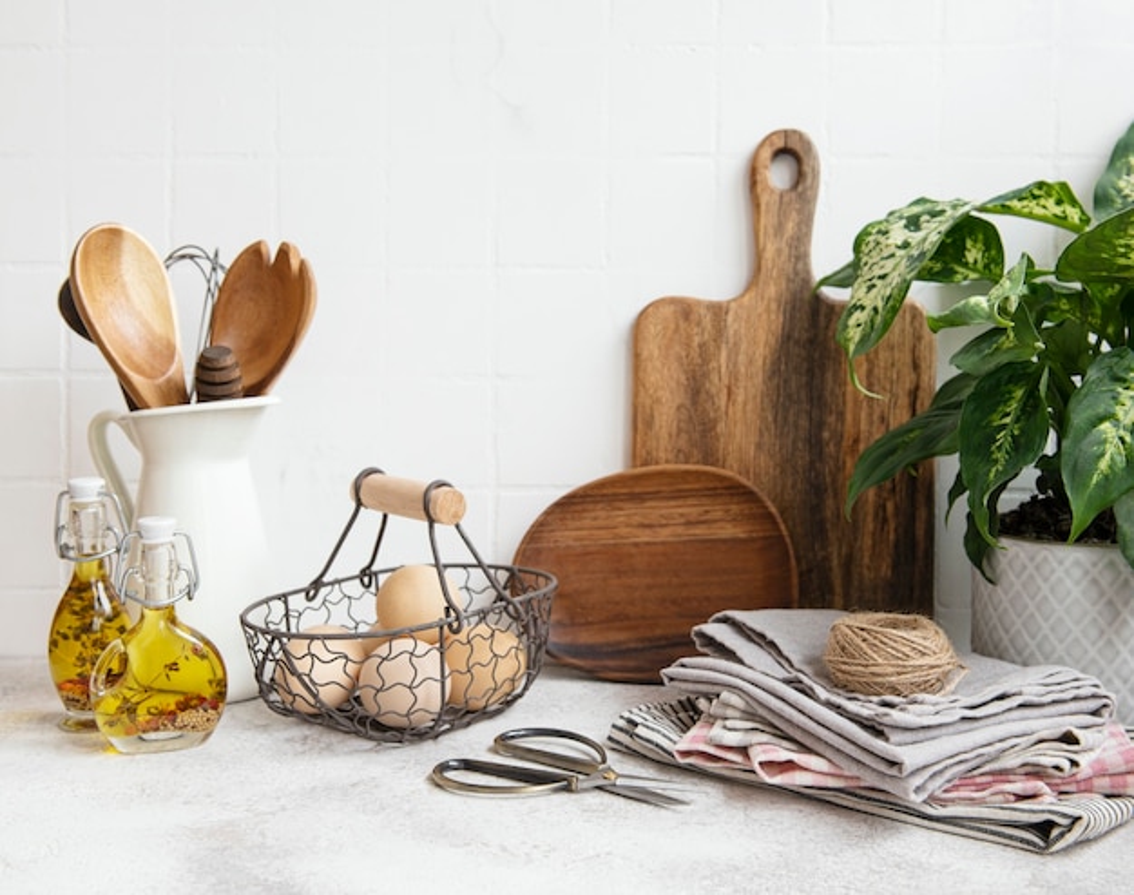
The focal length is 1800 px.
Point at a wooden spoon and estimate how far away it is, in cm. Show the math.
Position in the image: (129, 312)
Endpoints: (96, 227), (165, 406)
Size in the image = √((165 − 96)² + (406 − 227)²) = 192 px
True size ≈ 11.4 cm
Depth = focal length × true size ÷ size in the image = 1800 × 11.4 ÷ 192 = 106.9 cm
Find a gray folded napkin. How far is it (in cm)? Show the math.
Position in the image: (884, 721)
Endpoints: (663, 671), (1102, 725)
Size in the image = √((1102 − 663)² + (725 − 671)²) = 442 px
True size ≈ 22.5 cm
Depth = focal length × true size ÷ size in the image = 1800 × 22.5 ÷ 442 = 91.6 cm
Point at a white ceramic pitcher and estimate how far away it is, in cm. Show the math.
Position in the image: (200, 508)
Endpoints: (171, 406), (254, 692)
Size in the image = √((254 − 171)² + (692 − 406)²) = 298 px
True size ≈ 17.5 cm
Depth = focal length × true size ÷ size in the image = 1800 × 17.5 ÷ 298 = 105.7 cm
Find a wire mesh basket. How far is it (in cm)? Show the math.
Position in the image: (401, 629)
Endpoints: (252, 662), (553, 596)
Size in the image = √((553 − 252)² + (662 − 596)²) = 308 px
True size ≈ 17.2 cm
Depth = focal length × true size ÷ size in the image = 1800 × 17.2 ÷ 308 = 100.5 cm
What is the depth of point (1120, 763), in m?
0.91
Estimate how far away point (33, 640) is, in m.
1.19
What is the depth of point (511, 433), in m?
1.18
